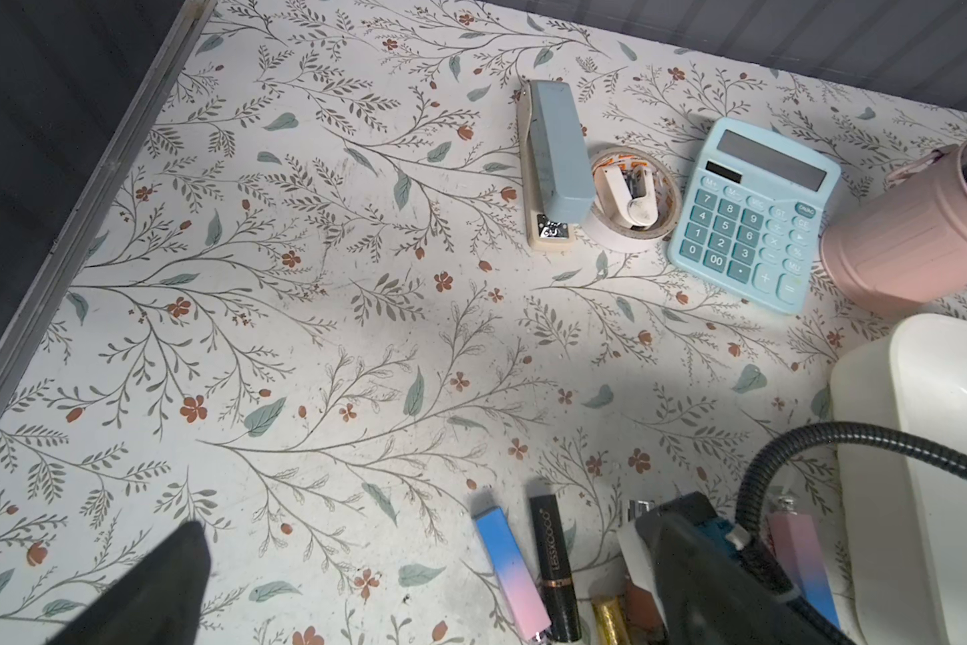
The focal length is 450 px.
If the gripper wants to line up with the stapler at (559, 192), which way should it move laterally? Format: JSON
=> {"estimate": "right"}
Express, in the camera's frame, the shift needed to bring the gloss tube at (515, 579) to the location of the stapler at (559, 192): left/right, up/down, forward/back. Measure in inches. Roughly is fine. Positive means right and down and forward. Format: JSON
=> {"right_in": 2, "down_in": -9, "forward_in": 2}
